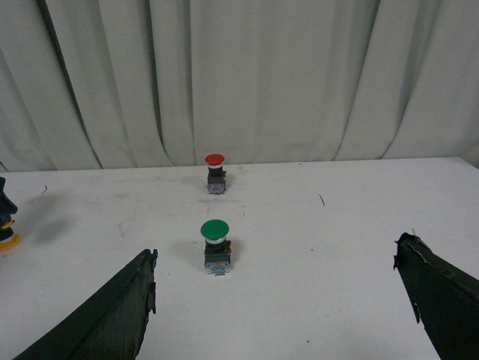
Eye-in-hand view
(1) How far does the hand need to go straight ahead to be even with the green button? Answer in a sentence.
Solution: Along the gripper's pointing direction, the green button lies ahead of the fingertips by 9.5 in.
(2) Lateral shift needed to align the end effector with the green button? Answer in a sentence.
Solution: The lateral offset of the green button from the gripper fingertips is 1.7 in to the left.
